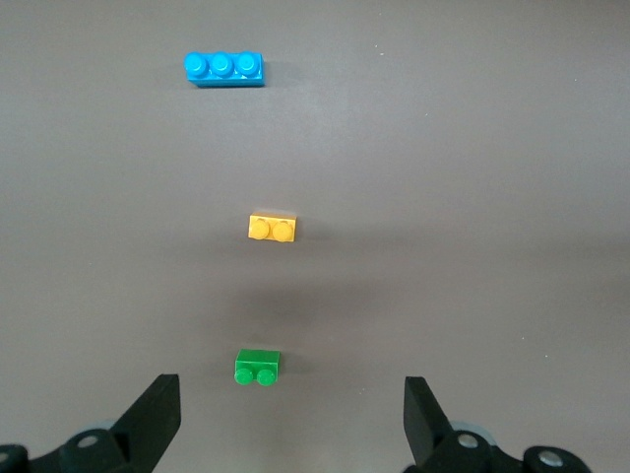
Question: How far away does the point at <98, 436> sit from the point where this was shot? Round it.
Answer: 11 cm.

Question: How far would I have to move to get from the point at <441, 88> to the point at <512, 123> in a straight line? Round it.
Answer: 11 cm.

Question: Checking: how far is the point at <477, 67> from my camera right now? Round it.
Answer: 52 cm.

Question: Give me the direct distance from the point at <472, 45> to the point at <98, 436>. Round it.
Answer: 59 cm.

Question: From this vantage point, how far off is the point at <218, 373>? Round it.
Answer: 60 cm.

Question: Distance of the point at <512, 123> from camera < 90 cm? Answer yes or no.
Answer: Yes.

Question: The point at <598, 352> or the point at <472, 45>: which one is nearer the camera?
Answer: The point at <472, 45>.

